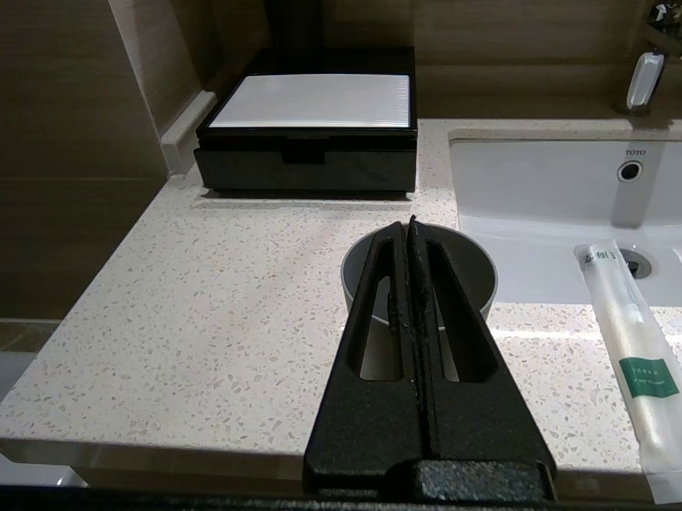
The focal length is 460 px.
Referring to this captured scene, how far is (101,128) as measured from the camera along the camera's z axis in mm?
499

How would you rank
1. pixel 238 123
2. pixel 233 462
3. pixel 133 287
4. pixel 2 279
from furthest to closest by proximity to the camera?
1. pixel 2 279
2. pixel 238 123
3. pixel 133 287
4. pixel 233 462

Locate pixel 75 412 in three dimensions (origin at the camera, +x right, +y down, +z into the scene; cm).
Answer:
(-17.1, 10.2, 30.7)

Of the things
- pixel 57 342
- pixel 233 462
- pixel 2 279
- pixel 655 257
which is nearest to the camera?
pixel 233 462

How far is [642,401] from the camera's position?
0.267 m

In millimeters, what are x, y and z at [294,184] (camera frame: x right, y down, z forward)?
(-45, -69, 460)

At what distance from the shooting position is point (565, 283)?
21.80 inches

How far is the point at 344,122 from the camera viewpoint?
44.7cm

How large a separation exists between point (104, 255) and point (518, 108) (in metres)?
0.584

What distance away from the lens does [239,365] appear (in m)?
0.325

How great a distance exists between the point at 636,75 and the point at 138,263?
0.600 meters

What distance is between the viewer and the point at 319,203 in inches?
18.37

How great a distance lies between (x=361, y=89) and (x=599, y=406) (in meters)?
0.389

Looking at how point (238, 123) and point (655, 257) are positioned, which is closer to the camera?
point (238, 123)

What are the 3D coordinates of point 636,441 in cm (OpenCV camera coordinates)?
(17.5, 11.1, 26.0)

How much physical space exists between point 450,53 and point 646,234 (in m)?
0.365

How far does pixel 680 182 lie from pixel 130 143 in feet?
2.192

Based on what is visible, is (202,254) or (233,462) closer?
(233,462)

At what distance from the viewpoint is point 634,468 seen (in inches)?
9.83

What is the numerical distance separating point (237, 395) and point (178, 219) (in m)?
0.219

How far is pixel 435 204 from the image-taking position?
1.492ft

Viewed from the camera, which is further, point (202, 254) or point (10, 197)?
point (10, 197)

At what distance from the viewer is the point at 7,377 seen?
0.621 m
